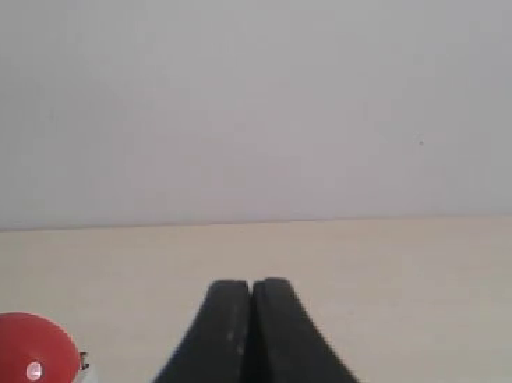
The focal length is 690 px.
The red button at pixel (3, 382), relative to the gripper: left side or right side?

Left.

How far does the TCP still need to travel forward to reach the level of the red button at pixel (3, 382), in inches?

8.9 in.

